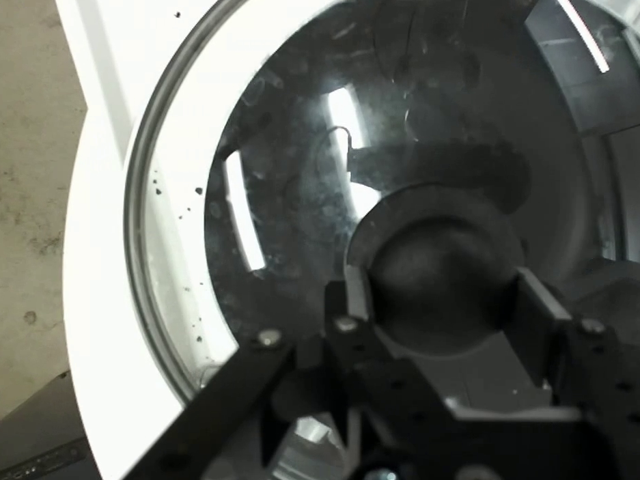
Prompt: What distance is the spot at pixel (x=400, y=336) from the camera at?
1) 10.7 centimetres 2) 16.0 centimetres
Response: 2) 16.0 centimetres

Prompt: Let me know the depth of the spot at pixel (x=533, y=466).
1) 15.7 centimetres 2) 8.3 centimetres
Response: 2) 8.3 centimetres

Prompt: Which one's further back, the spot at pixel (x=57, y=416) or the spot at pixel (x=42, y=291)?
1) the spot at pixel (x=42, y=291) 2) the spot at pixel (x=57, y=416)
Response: 1) the spot at pixel (x=42, y=291)

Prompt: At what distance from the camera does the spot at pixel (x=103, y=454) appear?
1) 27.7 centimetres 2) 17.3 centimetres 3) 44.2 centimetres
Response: 3) 44.2 centimetres

